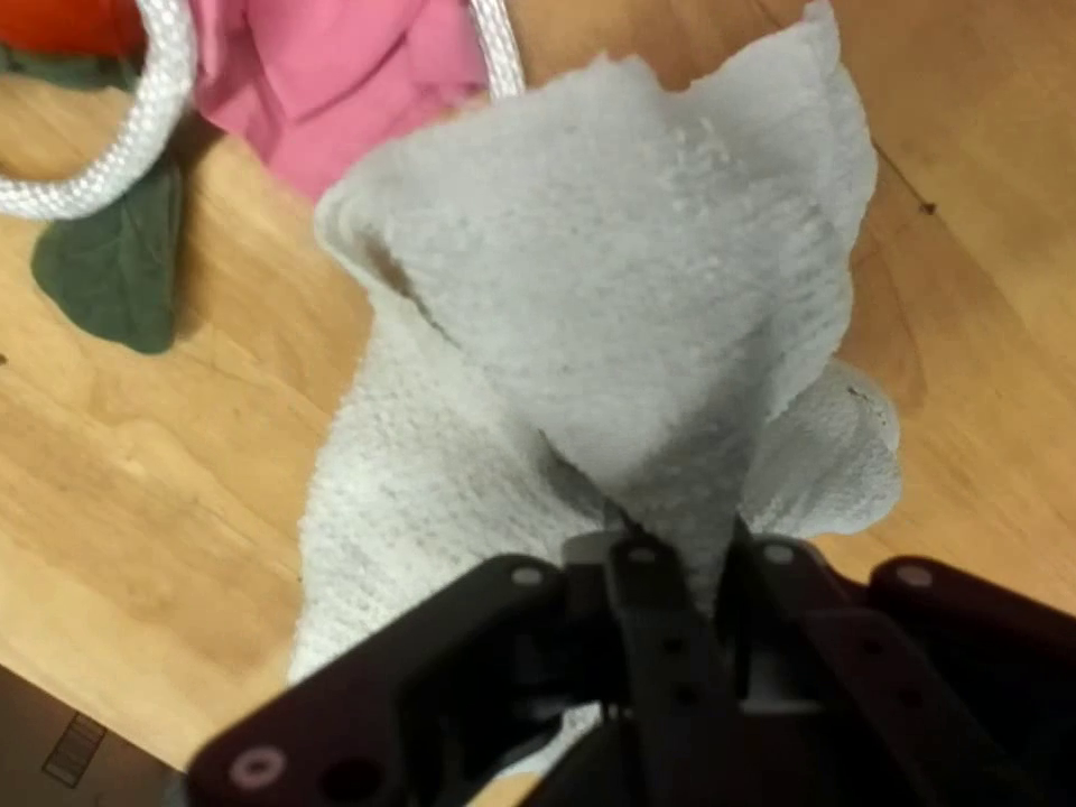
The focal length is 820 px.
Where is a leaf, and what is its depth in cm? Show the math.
Pixel: (113, 270)
Edge pixels: (33, 245), (182, 254)
Span in the image = √((182 - 33)² + (254 - 245)²) = 149 px
Real span ≈ 5.6 cm
Distance from the camera = focal length · real span / span in the image = 820 · 5.6 / 149 = 30.8 cm
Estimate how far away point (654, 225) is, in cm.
14.2
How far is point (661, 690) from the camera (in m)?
0.089
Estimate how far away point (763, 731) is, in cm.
9.2
